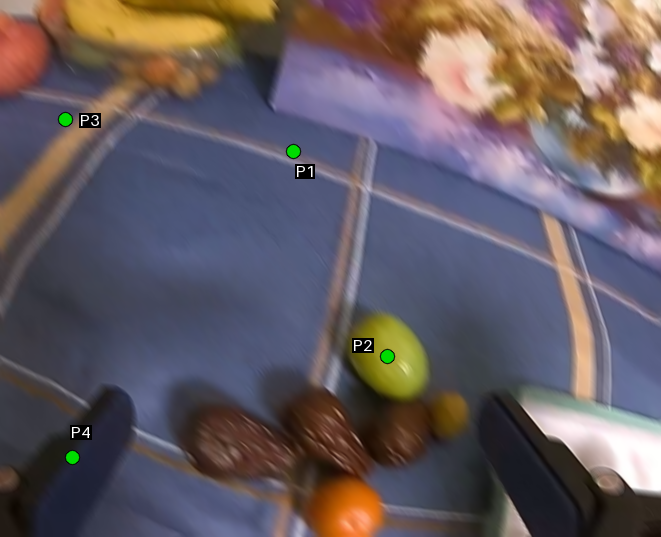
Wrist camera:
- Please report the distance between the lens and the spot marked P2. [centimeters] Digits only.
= 21.0
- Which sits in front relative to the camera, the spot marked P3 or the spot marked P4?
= spot marked P4
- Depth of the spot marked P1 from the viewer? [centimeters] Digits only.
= 31.9
